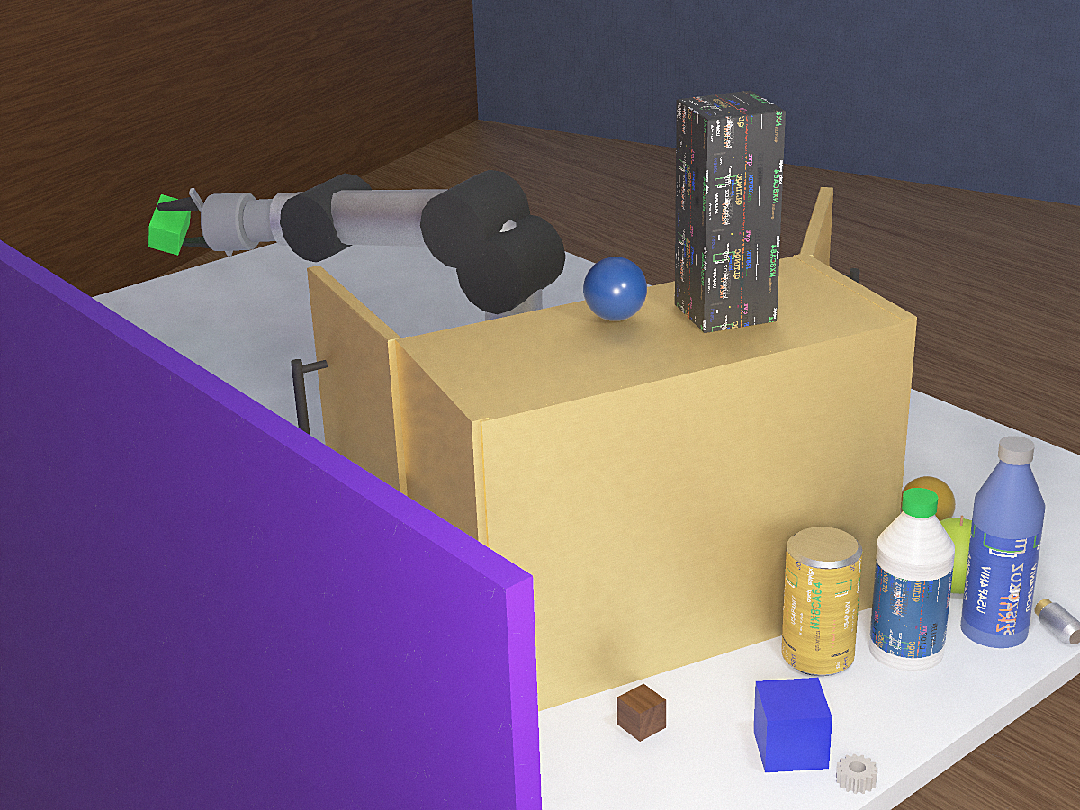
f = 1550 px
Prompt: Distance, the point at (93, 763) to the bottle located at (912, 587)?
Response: 0.87 m

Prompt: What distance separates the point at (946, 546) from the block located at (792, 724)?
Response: 0.22 m

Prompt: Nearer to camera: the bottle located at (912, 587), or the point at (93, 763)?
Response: the bottle located at (912, 587)

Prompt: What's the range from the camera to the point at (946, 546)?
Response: 1.36 m

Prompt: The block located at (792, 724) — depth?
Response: 1.26 m

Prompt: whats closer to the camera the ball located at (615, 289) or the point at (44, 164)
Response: the ball located at (615, 289)

